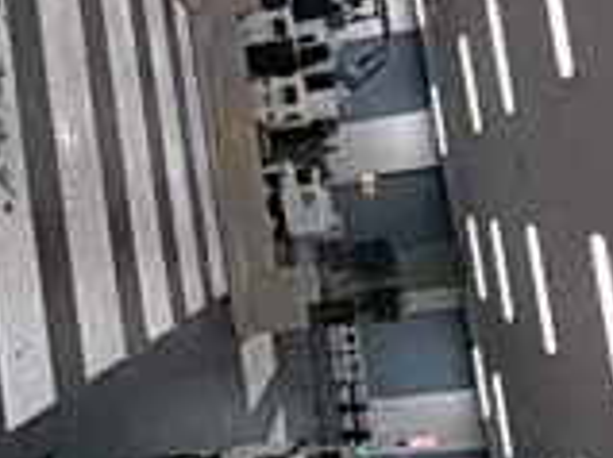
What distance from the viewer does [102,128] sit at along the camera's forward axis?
3.78 meters

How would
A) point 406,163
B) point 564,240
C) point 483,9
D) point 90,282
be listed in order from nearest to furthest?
1. point 90,282
2. point 564,240
3. point 483,9
4. point 406,163

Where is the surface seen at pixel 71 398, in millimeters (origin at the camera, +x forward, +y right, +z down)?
(2996, -857, 621)

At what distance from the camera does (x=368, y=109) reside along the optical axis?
47.565 feet

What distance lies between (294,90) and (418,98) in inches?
211.06

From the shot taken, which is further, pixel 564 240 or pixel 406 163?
pixel 406 163

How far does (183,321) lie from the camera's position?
4.91 m

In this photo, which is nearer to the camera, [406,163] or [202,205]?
[202,205]

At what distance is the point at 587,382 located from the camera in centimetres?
750.0

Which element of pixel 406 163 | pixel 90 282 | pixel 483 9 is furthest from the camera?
pixel 406 163

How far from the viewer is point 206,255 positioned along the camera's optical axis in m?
5.90

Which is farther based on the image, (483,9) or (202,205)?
(483,9)

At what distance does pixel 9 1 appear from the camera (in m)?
2.83

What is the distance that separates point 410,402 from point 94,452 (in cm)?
1229.6

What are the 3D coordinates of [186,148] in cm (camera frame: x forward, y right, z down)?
(566.7, -82.4, -55.3)

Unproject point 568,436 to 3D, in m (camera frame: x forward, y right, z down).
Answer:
(8.475, 2.325, 1.892)

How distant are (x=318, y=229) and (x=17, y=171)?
6952 mm

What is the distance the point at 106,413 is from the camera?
10.960 feet

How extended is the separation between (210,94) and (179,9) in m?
0.98

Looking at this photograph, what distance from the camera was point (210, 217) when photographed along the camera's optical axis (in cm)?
622.0

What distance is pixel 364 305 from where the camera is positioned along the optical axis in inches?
587.11

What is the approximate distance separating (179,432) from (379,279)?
34.377 feet

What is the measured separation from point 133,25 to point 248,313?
2.89 meters
